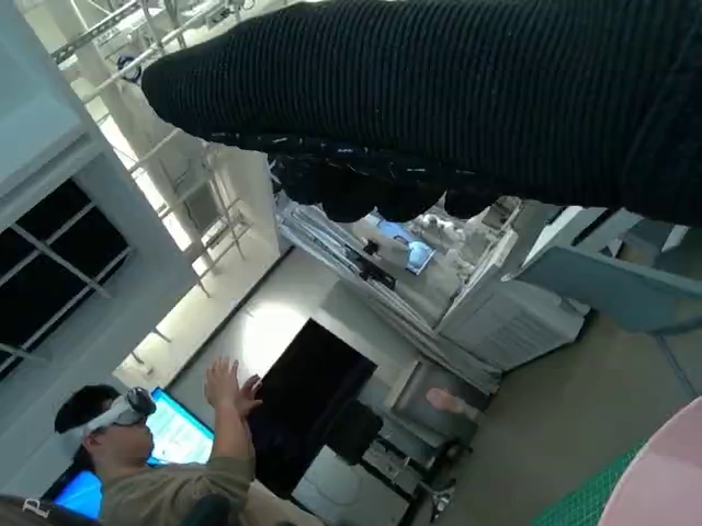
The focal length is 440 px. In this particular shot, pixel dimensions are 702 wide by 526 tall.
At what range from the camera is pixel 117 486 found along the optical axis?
931 millimetres

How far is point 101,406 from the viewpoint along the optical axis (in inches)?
41.45

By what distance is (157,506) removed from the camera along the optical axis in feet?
2.79

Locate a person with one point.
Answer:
(165, 495)

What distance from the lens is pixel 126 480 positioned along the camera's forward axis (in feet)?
3.08
